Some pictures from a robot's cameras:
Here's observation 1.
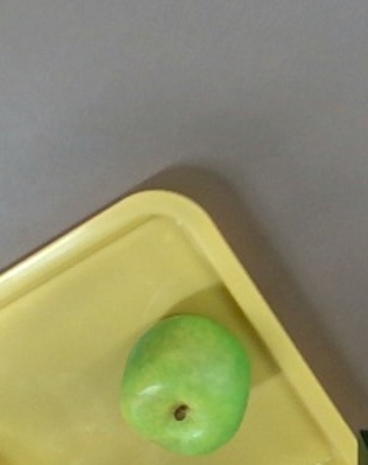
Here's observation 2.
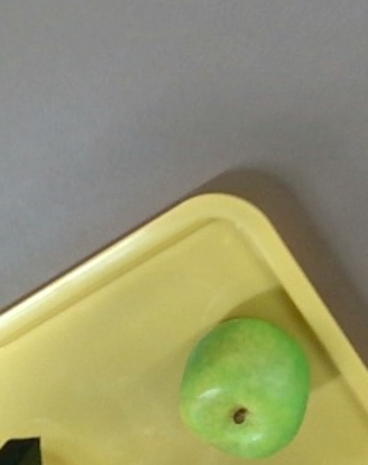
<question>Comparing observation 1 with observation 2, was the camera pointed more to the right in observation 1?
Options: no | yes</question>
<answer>yes</answer>
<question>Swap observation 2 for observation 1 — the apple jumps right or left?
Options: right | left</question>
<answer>left</answer>
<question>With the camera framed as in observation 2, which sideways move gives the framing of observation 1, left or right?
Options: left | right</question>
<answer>right</answer>
